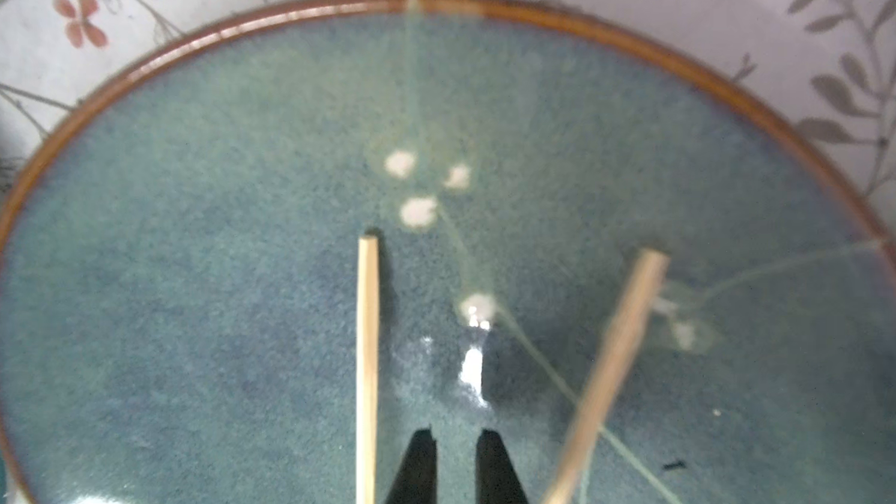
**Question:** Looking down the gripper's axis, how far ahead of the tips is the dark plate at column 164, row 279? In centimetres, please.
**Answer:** 1.5 centimetres

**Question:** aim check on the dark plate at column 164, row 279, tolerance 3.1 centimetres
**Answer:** no

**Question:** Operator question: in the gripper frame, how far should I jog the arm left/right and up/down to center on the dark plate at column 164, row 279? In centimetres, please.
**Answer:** 6.8 centimetres to the left and 3.6 centimetres up

